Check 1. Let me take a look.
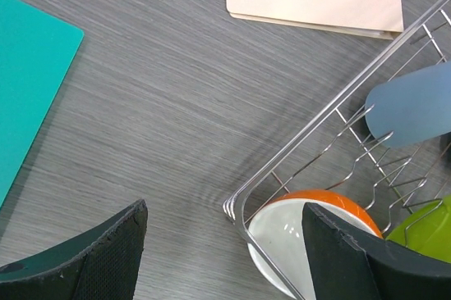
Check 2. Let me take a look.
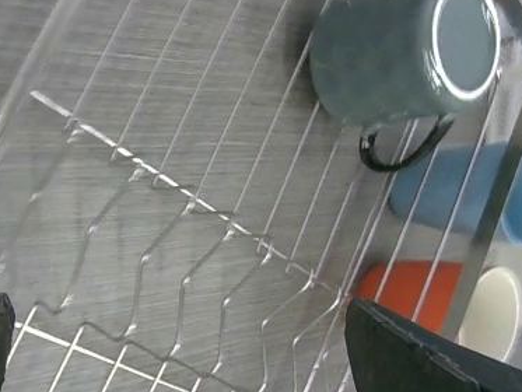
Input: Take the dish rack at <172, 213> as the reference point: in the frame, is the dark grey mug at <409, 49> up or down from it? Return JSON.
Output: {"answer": "up"}
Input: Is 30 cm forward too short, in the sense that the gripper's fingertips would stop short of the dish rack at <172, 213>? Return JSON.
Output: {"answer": false}
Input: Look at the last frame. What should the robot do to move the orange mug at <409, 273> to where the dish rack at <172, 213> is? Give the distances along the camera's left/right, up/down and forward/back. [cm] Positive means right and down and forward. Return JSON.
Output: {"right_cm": -18, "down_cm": -4, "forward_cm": -8}
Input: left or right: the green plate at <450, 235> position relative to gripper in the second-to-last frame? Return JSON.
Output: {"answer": "right"}
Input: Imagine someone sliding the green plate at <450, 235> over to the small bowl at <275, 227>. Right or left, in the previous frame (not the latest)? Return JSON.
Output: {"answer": "left"}
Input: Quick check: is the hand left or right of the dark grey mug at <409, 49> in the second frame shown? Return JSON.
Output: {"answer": "left"}
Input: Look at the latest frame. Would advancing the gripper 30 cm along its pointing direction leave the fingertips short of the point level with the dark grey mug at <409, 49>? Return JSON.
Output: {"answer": false}
